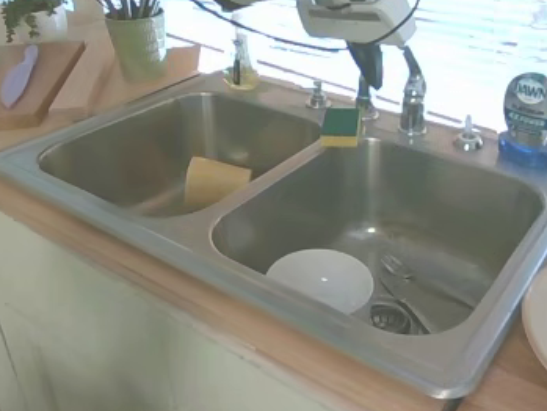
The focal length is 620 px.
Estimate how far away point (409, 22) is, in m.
0.83
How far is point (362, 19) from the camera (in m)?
0.86
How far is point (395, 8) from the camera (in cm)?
81.5
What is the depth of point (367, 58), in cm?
92.1
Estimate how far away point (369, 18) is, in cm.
84.7
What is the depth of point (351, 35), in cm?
89.4
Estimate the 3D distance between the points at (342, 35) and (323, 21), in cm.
3.6
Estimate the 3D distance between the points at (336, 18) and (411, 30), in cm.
11.9
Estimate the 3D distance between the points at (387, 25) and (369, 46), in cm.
8.1
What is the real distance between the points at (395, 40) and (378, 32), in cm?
3.0
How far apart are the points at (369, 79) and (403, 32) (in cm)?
14.3
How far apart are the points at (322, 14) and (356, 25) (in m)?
0.07
